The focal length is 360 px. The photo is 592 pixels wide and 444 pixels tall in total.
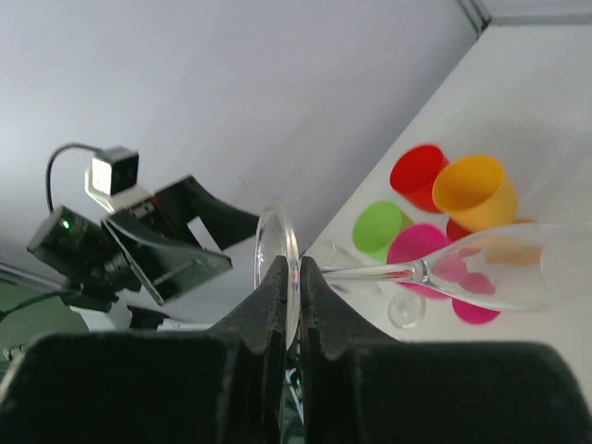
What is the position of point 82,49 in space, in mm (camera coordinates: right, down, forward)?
(-372, -296, 615)

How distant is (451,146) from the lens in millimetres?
696

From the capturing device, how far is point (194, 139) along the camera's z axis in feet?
2.446

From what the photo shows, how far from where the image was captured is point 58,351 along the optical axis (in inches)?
1.31

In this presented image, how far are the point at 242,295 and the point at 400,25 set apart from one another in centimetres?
74.6

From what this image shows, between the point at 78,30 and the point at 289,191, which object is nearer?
the point at 78,30

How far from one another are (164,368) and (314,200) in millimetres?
873

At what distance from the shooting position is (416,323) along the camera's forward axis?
1.883 feet

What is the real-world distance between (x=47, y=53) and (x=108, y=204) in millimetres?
425

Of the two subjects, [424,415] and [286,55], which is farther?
[286,55]

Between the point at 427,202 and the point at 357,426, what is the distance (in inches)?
19.57

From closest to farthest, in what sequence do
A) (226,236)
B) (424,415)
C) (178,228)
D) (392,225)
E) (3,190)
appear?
(424,415)
(178,228)
(226,236)
(392,225)
(3,190)

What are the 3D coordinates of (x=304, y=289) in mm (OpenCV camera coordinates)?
(2, 20, 106)

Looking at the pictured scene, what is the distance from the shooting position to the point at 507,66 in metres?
0.688

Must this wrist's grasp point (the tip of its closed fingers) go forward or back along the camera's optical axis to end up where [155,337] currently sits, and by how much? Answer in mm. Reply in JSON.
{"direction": "back", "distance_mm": 115}

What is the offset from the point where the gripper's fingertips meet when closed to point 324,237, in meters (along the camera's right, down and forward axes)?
(0.061, 0.020, 0.705)

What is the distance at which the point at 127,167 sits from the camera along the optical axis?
37.2cm

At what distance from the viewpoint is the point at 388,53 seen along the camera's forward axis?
792mm

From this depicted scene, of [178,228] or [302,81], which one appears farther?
[302,81]

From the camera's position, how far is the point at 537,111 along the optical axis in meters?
0.593

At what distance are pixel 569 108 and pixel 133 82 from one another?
29.07 inches

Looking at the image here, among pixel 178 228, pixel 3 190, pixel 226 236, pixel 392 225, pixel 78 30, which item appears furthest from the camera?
pixel 3 190

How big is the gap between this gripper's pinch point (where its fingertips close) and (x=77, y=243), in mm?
331

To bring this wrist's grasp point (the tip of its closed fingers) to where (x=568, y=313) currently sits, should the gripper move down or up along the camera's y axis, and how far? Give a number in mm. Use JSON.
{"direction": "down", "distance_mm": 94}

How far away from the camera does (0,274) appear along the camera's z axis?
0.721 metres

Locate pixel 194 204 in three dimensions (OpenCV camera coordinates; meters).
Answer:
(-0.125, -0.020, 0.433)

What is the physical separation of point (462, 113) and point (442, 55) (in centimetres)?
21.0
